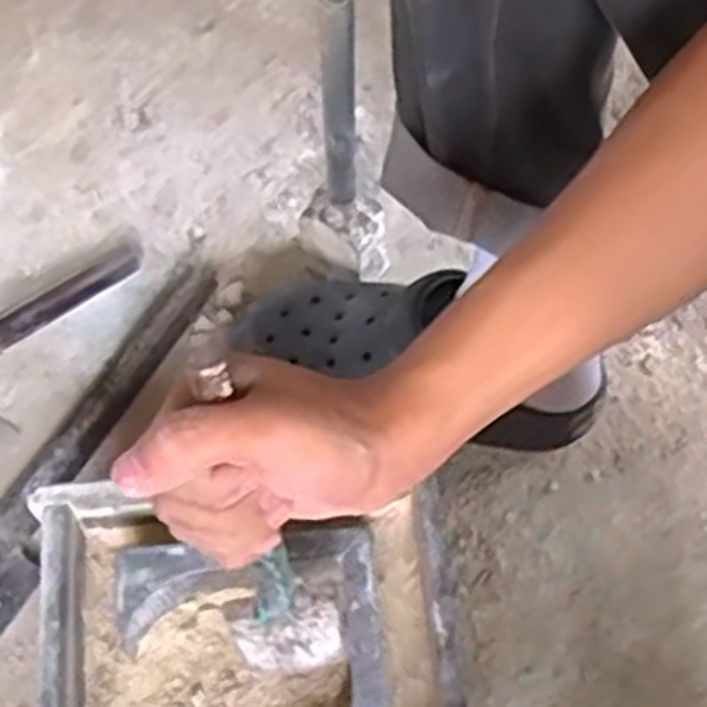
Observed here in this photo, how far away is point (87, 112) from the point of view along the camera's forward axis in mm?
912

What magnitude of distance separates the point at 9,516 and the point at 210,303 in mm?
219

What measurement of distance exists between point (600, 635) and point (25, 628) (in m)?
0.391

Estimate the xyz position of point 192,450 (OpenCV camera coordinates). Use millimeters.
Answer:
(-54, 34, 343)

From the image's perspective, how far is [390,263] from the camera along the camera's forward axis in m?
0.821

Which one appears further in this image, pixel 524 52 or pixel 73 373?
pixel 73 373

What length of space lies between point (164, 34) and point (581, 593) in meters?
0.625

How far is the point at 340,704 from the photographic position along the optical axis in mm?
552

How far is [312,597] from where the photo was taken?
1.537 feet

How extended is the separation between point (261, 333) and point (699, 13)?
1.209 ft

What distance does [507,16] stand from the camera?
529 mm

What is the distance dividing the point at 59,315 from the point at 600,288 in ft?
1.647

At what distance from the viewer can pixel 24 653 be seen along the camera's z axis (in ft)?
2.204

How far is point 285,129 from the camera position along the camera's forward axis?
89.3 centimetres

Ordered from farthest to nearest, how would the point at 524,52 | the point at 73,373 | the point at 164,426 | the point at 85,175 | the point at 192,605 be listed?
the point at 85,175, the point at 73,373, the point at 192,605, the point at 524,52, the point at 164,426

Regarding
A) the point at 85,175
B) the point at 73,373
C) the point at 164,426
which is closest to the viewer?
the point at 164,426

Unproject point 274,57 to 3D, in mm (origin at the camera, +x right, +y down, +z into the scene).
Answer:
(-67, -258, 935)

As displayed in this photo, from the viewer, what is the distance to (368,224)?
2.490ft

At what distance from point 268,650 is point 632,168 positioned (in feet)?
0.937

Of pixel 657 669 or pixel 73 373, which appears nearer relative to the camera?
pixel 657 669

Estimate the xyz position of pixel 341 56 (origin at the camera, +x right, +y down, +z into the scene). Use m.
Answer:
(-0.005, -0.175, 0.628)

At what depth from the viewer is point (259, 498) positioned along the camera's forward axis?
37.2 cm

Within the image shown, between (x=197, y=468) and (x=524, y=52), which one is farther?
(x=524, y=52)
